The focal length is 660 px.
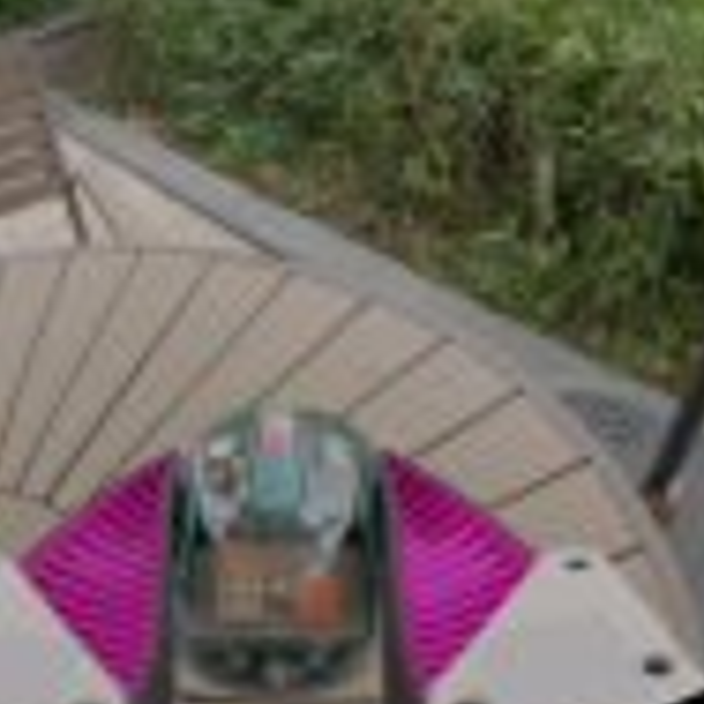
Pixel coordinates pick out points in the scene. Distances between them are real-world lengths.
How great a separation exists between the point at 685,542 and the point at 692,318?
0.60 m

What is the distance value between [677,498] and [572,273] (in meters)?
0.68

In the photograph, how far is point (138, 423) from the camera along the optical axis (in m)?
0.43

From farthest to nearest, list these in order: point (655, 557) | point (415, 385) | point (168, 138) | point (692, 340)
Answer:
1. point (168, 138)
2. point (692, 340)
3. point (415, 385)
4. point (655, 557)

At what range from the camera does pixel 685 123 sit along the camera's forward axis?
3.929 ft

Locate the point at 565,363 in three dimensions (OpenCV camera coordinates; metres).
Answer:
(0.526, 0.044, 1.567)

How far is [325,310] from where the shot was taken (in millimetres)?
514

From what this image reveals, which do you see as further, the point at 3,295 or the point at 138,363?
the point at 3,295

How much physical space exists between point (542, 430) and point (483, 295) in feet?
4.42

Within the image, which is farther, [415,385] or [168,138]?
[168,138]

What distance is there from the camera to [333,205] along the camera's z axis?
2009mm

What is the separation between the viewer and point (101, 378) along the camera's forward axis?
460 millimetres

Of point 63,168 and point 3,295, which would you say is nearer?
point 3,295

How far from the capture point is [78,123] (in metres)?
2.69

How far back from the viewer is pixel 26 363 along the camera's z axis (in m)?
0.47

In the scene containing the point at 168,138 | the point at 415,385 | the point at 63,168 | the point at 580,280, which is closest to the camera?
the point at 415,385

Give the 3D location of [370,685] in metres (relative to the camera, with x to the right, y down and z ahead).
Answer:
(0.013, 0.171, 0.300)

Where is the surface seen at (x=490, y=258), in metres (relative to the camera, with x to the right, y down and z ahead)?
(0.367, -0.236, 1.692)

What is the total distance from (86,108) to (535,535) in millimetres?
3124

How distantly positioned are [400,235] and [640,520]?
5.158 ft

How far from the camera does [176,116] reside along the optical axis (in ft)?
7.50

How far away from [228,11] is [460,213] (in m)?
1.17

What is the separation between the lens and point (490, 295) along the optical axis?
1717mm
